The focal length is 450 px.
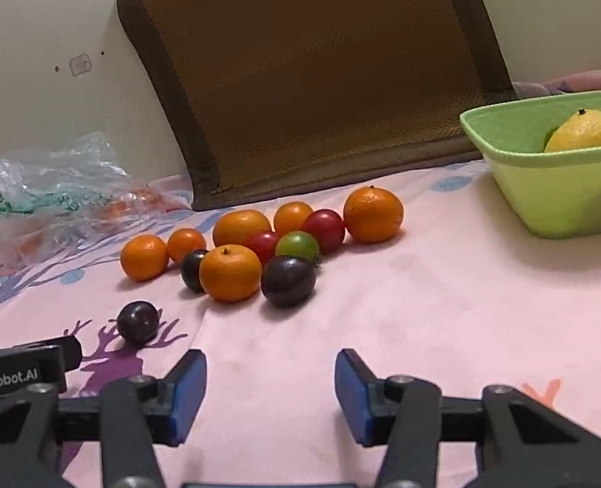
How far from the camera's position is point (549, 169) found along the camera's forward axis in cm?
19.7

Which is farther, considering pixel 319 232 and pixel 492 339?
pixel 319 232

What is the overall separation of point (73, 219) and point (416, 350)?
428 mm

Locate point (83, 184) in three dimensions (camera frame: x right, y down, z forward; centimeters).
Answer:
(-25.8, -7.3, 49.5)

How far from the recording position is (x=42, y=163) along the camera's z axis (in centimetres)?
48.5

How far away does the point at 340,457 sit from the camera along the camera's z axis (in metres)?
0.14

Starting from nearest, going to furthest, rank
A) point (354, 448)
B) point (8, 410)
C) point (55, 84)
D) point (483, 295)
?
point (8, 410) < point (354, 448) < point (483, 295) < point (55, 84)

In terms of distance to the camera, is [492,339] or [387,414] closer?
[387,414]

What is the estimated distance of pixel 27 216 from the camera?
466 mm

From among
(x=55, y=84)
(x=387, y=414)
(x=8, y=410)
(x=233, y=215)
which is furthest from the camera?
(x=55, y=84)

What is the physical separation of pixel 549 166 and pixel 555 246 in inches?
1.92

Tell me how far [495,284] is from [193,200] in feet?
1.29

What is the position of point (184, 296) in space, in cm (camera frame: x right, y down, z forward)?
(-7.5, 3.4, 28.7)

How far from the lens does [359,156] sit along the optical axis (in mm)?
455

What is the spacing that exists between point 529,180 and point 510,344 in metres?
0.09

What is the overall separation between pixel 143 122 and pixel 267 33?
195 mm

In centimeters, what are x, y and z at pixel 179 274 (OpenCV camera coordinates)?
(-8.8, 2.2, 32.3)

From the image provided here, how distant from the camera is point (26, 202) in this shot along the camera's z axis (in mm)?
463

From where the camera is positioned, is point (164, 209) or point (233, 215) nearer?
point (233, 215)

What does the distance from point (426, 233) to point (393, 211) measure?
0.03 metres

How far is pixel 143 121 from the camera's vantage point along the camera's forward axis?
1.746 ft

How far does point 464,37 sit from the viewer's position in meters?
0.42

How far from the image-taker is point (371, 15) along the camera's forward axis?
16.77 inches
